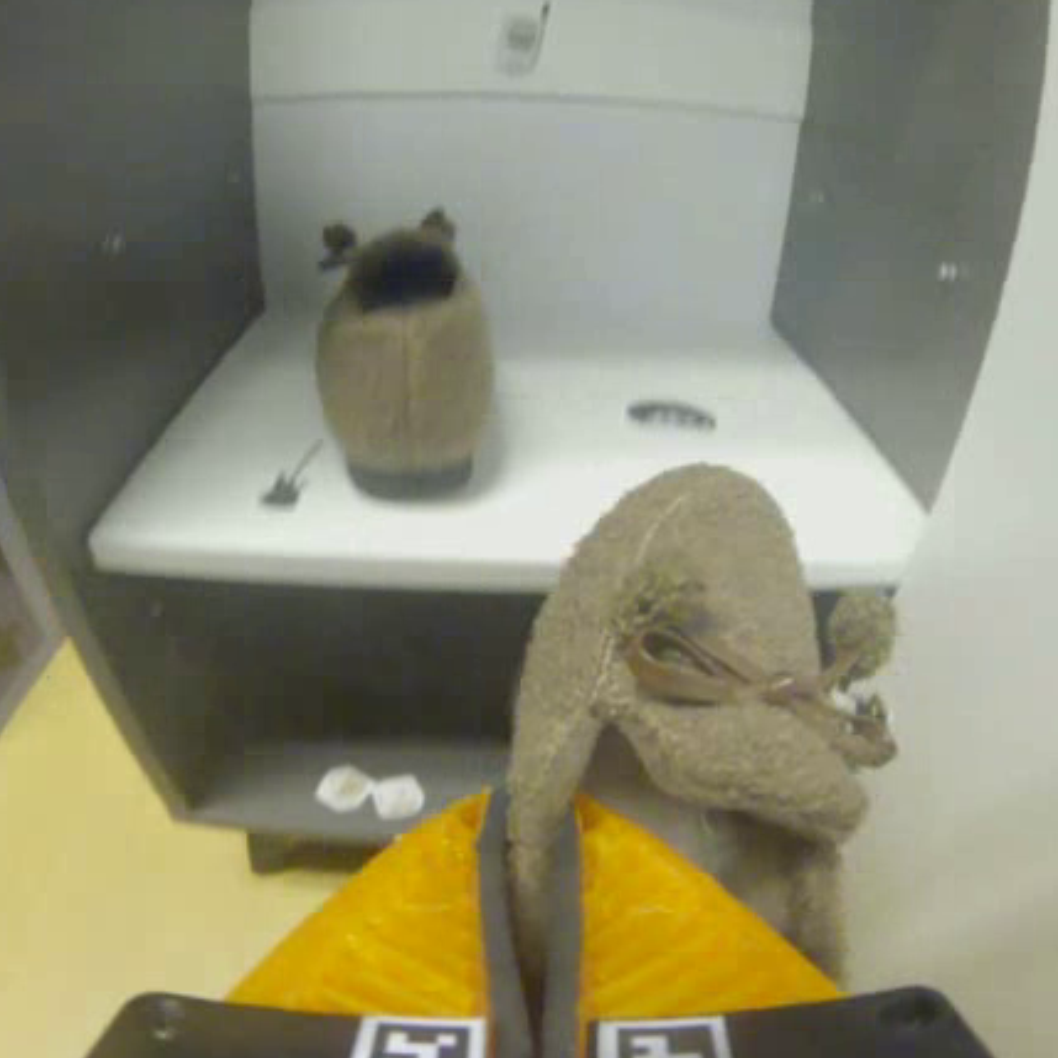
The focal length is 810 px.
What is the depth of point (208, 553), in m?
0.275
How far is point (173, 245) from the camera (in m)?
0.337
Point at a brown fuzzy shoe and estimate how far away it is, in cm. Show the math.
Position in the image: (405, 368)
Edges: (317, 369), (488, 345)
Size in pixels = √((488 - 317)² + (369 - 345)²) = 173 px
Actual size ≈ 6.3 cm
Distance = focal length × actual size / size in pixels = 810 × 6.3 / 173 = 29.5 cm
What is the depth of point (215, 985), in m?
0.374
